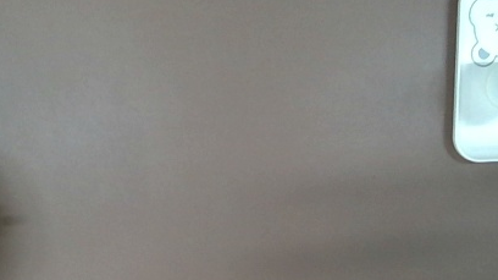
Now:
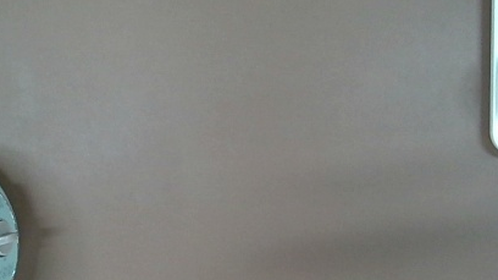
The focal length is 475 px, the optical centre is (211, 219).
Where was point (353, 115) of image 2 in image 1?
[320, 115]
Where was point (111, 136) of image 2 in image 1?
[76, 125]
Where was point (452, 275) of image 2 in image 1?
[412, 277]
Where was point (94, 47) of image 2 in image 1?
[62, 34]
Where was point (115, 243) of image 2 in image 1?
[77, 235]
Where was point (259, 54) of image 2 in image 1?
[228, 49]
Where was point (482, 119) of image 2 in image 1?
[446, 124]
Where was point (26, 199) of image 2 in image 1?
out of view
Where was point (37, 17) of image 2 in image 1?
[4, 1]
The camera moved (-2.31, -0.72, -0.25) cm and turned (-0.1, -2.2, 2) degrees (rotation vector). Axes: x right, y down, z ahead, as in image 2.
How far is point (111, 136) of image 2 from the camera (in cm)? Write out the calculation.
Match in image 1: (76, 125)
Lens distortion: small
With the camera's turn undone = (76, 125) rotated by (0.1, 2.2, -2) degrees = (92, 130)
Disparity in x = 92 - 111 = -19 px
Pixels from centre = 92 - 211 = -119 px
Depth = (focal length * move right - pixels from centre * move ahead) / disparity = (475 * (-2.31) - (-119) * (-0.25)) / (-19) = (-1097.25 - 29.75) / (-19) = -1127 / (-19) = 59.3 cm
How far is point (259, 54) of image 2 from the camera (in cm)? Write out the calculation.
Match in image 1: (228, 49)
Lens distortion: small
With the camera's turn undone = (228, 49) rotated by (0.1, 2.2, -2) degrees = (240, 47)
Disparity in x = 240 - 259 = -19 px
Pixels from centre = 240 - 211 = 29 px
Depth = (focal length * move right - pixels from centre * move ahead) / disparity = (475 * (-2.31) - 29 * (-0.25)) / (-19) = (-1097.25 - (-7.25)) / (-19) = -1090 / (-19) = 57.4 cm
